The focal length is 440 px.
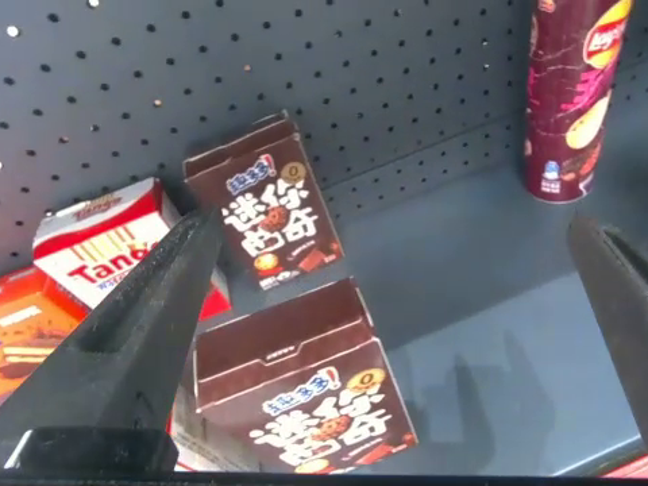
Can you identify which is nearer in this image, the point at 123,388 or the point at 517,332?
the point at 123,388

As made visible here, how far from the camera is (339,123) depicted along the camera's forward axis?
0.403 metres

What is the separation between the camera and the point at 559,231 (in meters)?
0.400

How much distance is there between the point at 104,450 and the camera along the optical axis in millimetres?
67

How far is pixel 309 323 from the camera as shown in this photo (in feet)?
0.711

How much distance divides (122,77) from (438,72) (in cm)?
25.5

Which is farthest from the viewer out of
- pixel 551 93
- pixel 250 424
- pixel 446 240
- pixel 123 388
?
pixel 446 240

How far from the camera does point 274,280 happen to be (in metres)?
0.445

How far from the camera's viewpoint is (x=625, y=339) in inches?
3.53

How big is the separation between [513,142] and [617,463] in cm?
31.7

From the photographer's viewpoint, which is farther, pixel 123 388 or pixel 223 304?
pixel 223 304

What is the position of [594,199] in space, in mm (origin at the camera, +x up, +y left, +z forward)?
(43, -263, 412)

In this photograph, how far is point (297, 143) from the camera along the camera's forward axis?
0.353m

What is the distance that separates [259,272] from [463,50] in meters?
0.271

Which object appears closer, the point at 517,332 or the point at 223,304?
the point at 517,332

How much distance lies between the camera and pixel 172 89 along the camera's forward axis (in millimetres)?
348

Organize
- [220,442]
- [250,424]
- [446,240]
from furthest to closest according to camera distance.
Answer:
[446,240] → [220,442] → [250,424]

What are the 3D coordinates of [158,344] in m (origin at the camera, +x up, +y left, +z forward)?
(-0.019, 0.031, 0.088)

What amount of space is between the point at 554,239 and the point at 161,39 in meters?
0.360

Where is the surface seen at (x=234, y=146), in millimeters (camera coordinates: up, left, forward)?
(74, 66, 351)

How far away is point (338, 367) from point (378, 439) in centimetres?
10.2

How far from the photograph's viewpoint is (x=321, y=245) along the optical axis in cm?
43.0

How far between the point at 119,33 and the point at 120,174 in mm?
112
